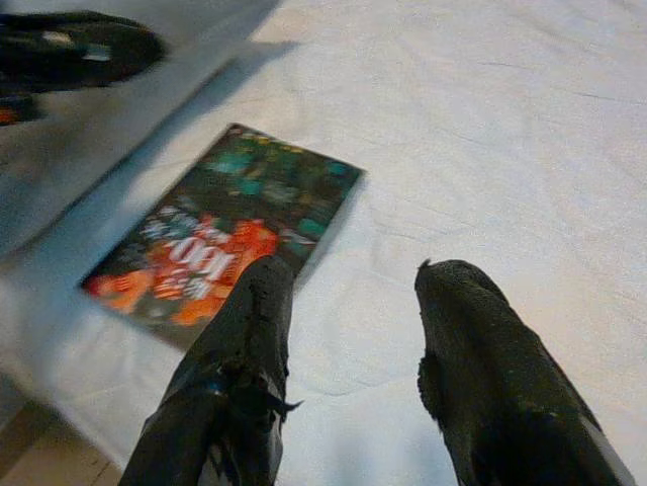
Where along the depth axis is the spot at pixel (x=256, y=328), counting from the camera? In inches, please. Approx. 2.8 inches
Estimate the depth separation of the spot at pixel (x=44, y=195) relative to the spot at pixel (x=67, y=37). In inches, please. Approx. 4.2 inches
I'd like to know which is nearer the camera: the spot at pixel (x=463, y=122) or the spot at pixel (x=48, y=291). The spot at pixel (x=48, y=291)
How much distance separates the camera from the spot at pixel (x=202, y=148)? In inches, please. Approx. 14.8 inches
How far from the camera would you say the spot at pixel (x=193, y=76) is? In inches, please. Approx. 16.7 inches
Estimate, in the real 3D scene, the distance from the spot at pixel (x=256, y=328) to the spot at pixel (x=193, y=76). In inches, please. Approx. 16.5 inches
